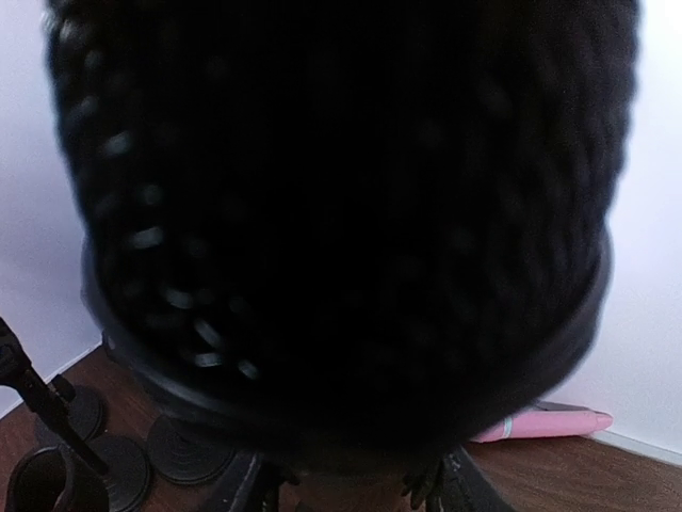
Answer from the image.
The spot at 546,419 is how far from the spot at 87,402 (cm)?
approximately 58.7 cm

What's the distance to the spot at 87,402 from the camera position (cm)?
approximately 36.8 cm

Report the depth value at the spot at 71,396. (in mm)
approximately 254 mm

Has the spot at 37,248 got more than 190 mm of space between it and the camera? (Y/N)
Y

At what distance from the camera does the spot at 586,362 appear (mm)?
approximately 358 mm

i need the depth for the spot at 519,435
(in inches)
approximately 14.2 in

